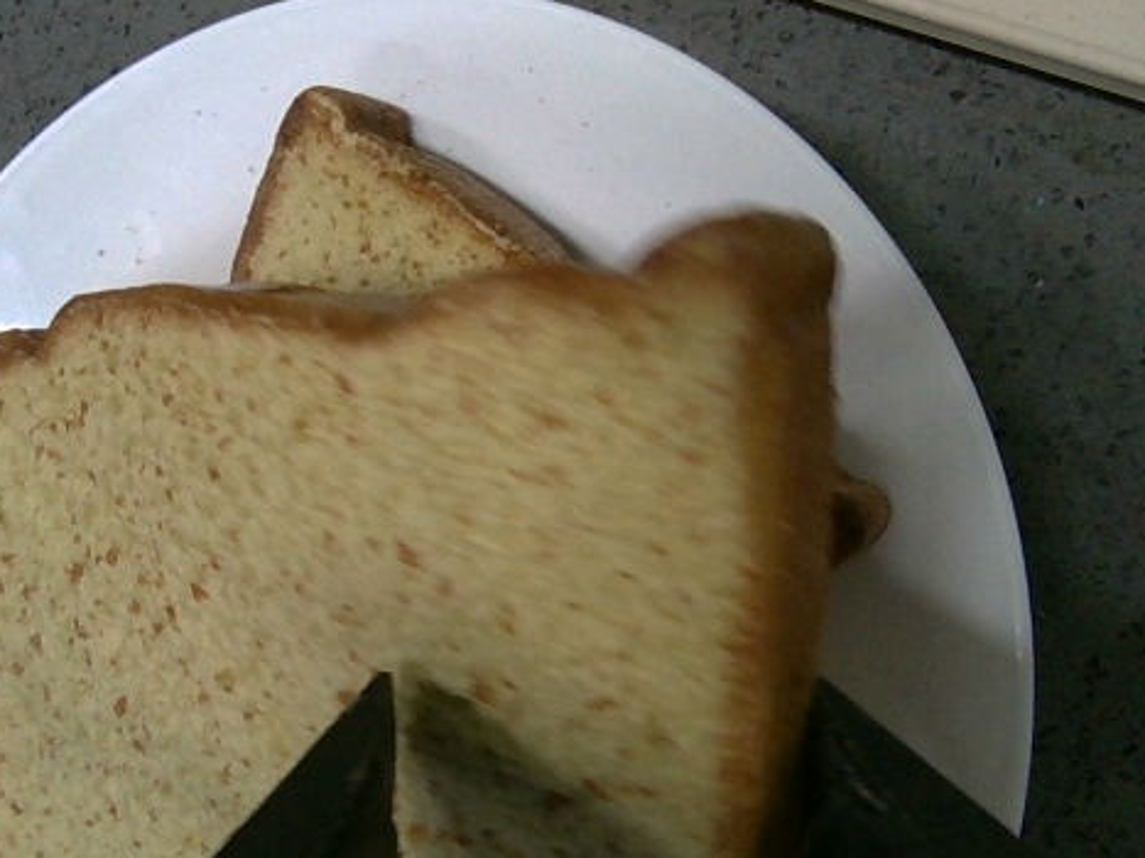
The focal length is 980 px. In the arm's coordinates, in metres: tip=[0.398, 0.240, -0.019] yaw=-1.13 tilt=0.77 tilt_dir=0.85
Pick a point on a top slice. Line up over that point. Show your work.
Top slice: at (351, 542)
Spot straight below the gripper: (573, 697)
Offset right in the image ≈ -0.025 m
Offset up in the image ≈ 0.016 m
Image right, in the arm's axes = (cos(yaw), sin(yaw)) = (cos(-1.13), sin(-1.13)) = (0.427, -0.904)
Image up, in the arm's axes = (-sin(yaw), cos(yaw)) = (0.904, 0.427)
Move = offset right × image right + offset up × image up = -0.025 × (0.427, -0.904) + 0.016 × (0.904, 0.427) = (0.004, 0.029) m
Goal = tip + move = (0.398, 0.240) + (0.004, 0.029) = (0.402, 0.269) m
Distance to move = √(0.004² + 0.029²) = 0.029 m
Already lined up (within 0.02 m)? 0.029 ≥ 0.02, so no
